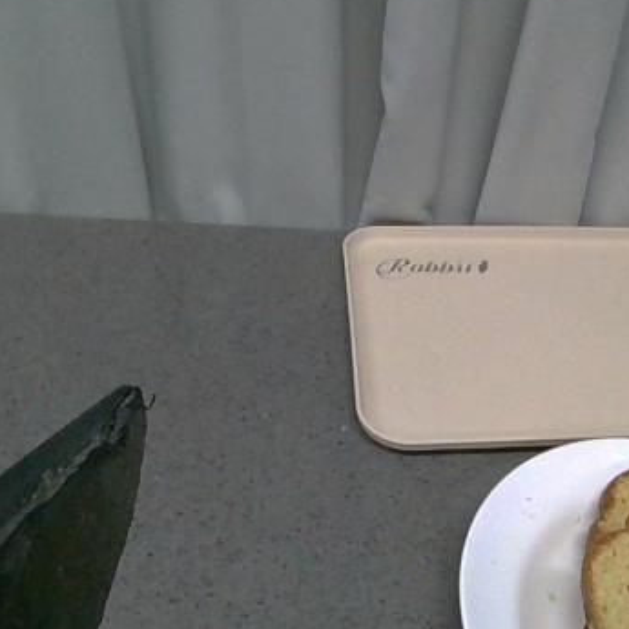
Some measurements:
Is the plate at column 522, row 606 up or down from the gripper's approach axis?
down
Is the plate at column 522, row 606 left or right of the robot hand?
right
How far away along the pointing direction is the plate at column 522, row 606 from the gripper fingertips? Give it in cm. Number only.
15.4
